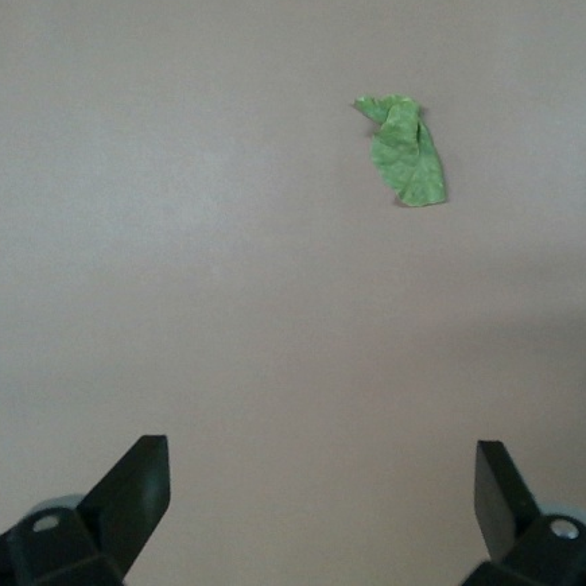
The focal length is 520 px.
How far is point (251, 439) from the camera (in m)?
0.621
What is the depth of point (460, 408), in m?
0.617
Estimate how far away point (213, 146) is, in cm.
58.8
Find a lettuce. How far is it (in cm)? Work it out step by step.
Pixel: (406, 154)
Opposite edges: (383, 97), (423, 206)
Size in pixels = sqrt((423 - 383)^2 + (206 - 97)^2) = 116 px
Physical size ≈ 12.8 cm
Distance = focal length * physical size / size in pixels = 520 * 12.8 / 116 = 57.4 cm
